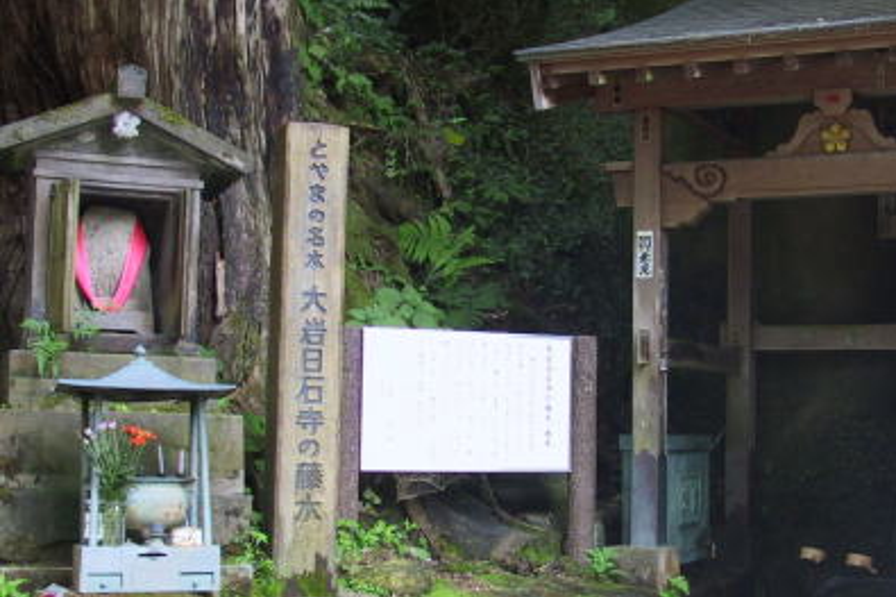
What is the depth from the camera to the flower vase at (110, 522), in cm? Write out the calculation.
Edge pixels: (110, 499), (111, 545)
Actual span across the line of sight ≈ 22.1 cm
Apparent span = sqrt((111 - 110)^2 + (545 - 499)^2) = 46 px
Focal length ≈ 1350 px
Depth = focal length * actual span / apparent span = 1350 * 22.1 / 46 = 648.6 cm
